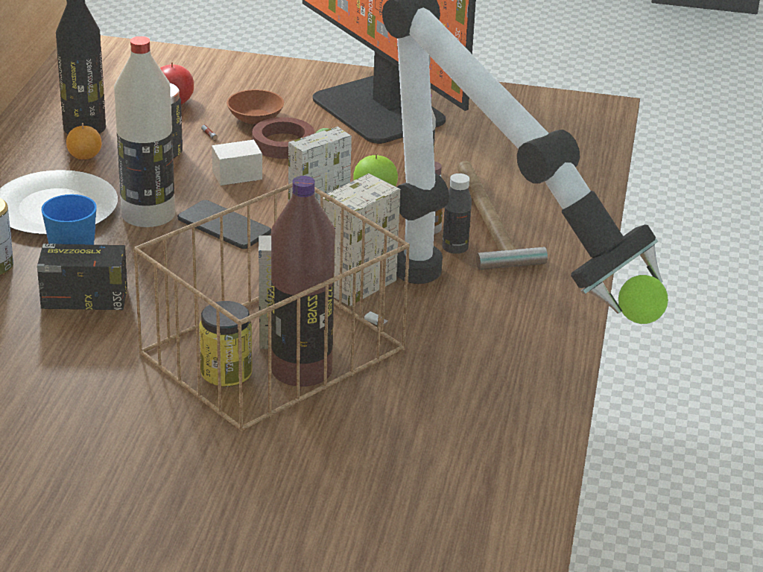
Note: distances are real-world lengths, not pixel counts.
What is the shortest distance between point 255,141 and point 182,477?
2.944 feet

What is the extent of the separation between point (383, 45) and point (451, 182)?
47.3cm

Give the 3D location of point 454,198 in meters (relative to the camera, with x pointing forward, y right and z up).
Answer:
(2.704, 0.114, 0.138)

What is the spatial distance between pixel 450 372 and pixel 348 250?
246mm

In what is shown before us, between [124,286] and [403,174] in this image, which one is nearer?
[124,286]

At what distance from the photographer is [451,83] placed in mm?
2927

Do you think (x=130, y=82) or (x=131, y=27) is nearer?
(x=130, y=82)

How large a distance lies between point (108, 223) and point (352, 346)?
571 mm

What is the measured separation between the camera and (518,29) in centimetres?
512.4

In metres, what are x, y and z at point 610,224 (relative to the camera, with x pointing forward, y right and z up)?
(2.299, 0.306, 0.082)

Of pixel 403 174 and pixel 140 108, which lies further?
pixel 403 174

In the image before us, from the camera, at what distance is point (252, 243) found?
275.1cm

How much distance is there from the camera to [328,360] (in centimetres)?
244.7

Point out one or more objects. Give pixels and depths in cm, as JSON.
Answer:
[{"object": "plate", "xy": [49, 185], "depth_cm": 287.7}, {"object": "bottle", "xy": [457, 215], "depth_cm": 271.5}]

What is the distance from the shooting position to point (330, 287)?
7.802ft

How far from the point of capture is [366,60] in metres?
4.91

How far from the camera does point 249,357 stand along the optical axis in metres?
2.43

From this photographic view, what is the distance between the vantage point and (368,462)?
7.562 ft
